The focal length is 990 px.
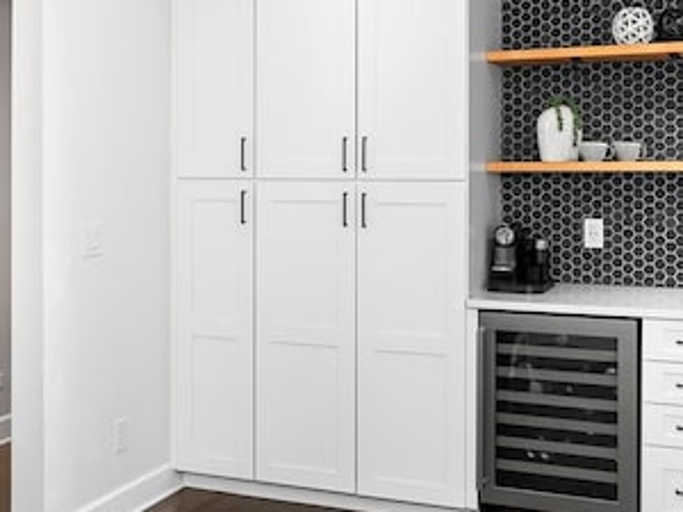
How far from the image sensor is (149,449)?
4.24 metres

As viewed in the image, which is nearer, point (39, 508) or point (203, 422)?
point (39, 508)

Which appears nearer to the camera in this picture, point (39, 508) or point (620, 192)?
point (39, 508)

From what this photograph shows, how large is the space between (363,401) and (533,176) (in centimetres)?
125

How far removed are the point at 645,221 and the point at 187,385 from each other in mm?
2087

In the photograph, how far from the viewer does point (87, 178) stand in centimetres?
376

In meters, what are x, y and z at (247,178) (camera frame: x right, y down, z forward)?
(-0.40, -0.33, 4.16)

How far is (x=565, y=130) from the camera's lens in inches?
159

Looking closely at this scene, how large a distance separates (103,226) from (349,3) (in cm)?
132

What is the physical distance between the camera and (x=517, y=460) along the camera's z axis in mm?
3898

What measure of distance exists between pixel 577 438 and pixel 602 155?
1.18 meters

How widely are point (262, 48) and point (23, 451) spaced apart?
1.81 m

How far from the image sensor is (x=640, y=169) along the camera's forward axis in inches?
153

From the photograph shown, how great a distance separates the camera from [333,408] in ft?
13.5

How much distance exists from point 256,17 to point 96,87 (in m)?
0.74

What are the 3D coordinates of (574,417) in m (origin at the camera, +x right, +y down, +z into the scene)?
(0.89, 0.61, 3.80)

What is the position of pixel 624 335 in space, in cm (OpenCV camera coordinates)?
(105, 29, 368)

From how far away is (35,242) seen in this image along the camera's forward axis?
3568 millimetres

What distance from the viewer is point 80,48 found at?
3.68m

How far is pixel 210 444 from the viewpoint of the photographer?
433cm
